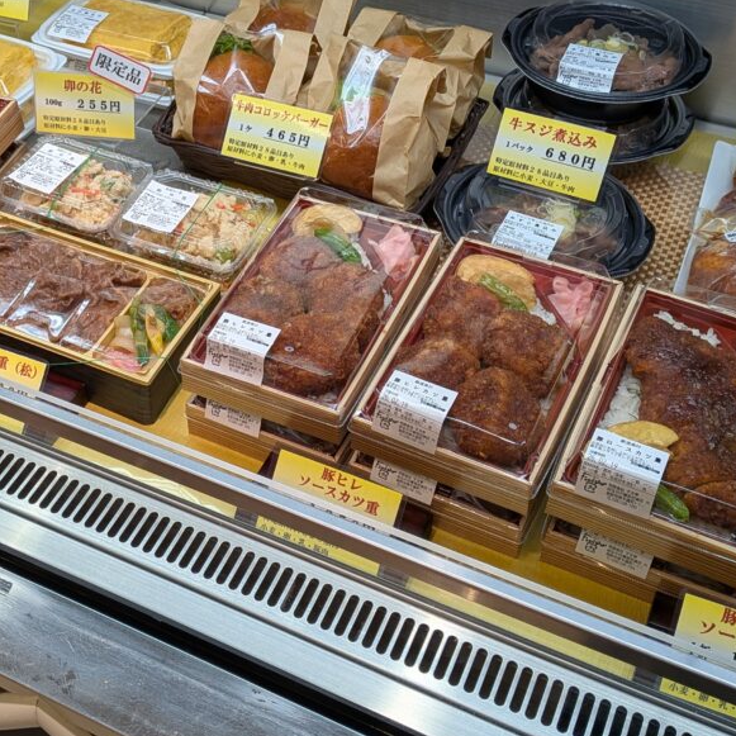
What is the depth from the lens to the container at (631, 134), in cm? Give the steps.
Edge pixels: (492, 98), (693, 129)
Actual span across the line of sight: about 20.5 cm
Span in pixels = sqrt((693 - 492)^2 + (129 - 98)^2) = 203 px
Focal length: about 1120 px
Distance from the camera = focal length * actual span / span in pixels = 1120 * 20.5 / 203 = 113.1 cm
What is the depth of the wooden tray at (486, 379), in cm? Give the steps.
Edge pixels: (529, 259), (436, 484)
Actual span across the line of sight: about 18.8 cm
Span in pixels = sqrt((529 - 436)^2 + (484 - 259)^2) = 243 px
Distance from the camera = focal length * actual span / span in pixels = 1120 * 18.8 / 243 = 86.7 cm
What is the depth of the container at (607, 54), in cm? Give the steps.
Edge pixels: (504, 48), (711, 58)
Actual span across the line of sight: about 19.9 cm
Span in pixels = sqrt((711 - 504)^2 + (58 - 48)^2) = 207 px
Distance from the camera = focal length * actual span / span in pixels = 1120 * 19.9 / 207 = 107.7 cm
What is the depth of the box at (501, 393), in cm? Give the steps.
Edge pixels: (532, 259), (436, 483)
Actual span across the line of sight: about 18.8 cm
Span in pixels = sqrt((532 - 436)^2 + (483 - 259)^2) = 244 px
Distance from the camera = focal length * actual span / span in pixels = 1120 * 18.8 / 244 = 86.3 cm
